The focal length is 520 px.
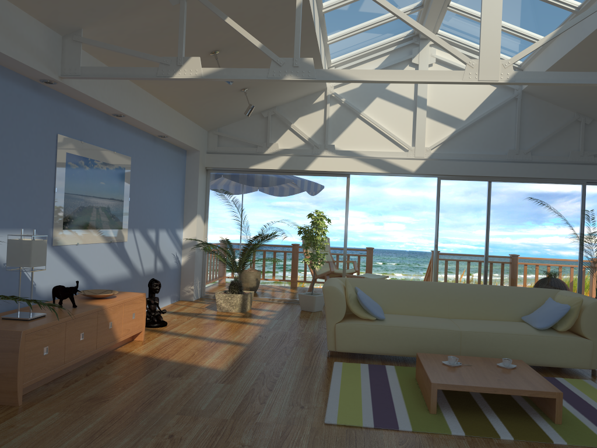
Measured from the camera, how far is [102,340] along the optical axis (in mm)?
4161

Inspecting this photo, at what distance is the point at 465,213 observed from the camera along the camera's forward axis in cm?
751

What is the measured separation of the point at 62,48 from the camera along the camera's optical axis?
13.1 feet

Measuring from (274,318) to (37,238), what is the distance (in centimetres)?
311

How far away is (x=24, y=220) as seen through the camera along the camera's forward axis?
156 inches

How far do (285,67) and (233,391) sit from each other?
2.35 meters

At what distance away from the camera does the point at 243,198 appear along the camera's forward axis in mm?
7930

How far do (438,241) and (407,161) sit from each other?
1.24 m

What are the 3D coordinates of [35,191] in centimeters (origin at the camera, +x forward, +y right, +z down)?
(408, -207, -26)

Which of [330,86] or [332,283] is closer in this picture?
[332,283]

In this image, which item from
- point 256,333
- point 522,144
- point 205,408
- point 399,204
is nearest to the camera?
point 205,408

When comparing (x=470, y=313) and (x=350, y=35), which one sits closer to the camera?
(x=470, y=313)

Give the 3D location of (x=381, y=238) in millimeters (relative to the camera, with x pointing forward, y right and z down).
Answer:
(14171, 2277, 407)

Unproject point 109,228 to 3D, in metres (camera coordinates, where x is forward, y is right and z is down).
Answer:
(5.30, -1.94, 0.04)

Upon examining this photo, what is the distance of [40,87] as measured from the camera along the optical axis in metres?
4.08

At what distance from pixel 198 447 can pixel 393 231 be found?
1191cm

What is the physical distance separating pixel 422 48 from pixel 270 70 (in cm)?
450

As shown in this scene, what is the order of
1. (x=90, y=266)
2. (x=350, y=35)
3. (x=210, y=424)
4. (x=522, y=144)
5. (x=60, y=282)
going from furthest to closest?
(x=522, y=144) → (x=350, y=35) → (x=90, y=266) → (x=60, y=282) → (x=210, y=424)

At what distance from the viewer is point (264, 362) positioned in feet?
14.4

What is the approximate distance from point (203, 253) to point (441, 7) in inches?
188

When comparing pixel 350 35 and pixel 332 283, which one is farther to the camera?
pixel 350 35

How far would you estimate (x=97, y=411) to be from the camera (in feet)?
10.2

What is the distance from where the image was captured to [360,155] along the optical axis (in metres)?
7.66
